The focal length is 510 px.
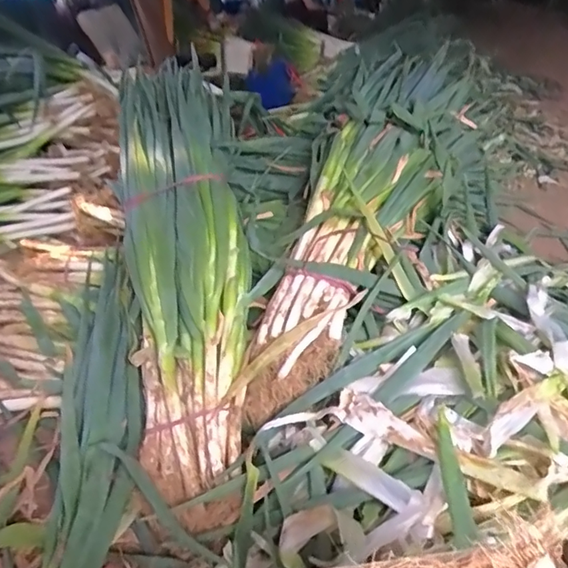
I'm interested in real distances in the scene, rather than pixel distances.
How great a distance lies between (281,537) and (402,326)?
1.587ft

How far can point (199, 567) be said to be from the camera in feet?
2.53

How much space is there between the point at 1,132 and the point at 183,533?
1.62m

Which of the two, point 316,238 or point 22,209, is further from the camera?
point 22,209

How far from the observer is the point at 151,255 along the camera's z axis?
101.7cm

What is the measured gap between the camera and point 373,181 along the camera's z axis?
110.7 cm

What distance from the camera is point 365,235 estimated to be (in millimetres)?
1040

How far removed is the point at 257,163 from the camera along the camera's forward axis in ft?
4.53

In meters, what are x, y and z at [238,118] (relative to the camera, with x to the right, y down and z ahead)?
(-0.214, -0.776, 2.381)

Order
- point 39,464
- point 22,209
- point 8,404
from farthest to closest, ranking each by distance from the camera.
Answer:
point 22,209 → point 8,404 → point 39,464

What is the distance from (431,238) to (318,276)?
0.32 m

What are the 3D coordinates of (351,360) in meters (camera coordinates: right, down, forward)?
(0.135, 0.153, 1.012)

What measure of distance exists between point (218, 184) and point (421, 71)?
66.7cm

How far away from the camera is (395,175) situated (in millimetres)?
1121

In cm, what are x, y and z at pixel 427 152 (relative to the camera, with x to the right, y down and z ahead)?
(32.5, -29.7, 114.5)

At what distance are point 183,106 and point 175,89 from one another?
1.59 inches

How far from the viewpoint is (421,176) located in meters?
1.14

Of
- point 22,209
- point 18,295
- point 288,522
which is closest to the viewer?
point 288,522

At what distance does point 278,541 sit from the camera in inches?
29.03

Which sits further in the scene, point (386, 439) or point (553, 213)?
point (553, 213)

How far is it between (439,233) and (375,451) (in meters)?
0.54

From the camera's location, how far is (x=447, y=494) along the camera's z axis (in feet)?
2.44

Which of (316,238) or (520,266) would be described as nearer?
(316,238)
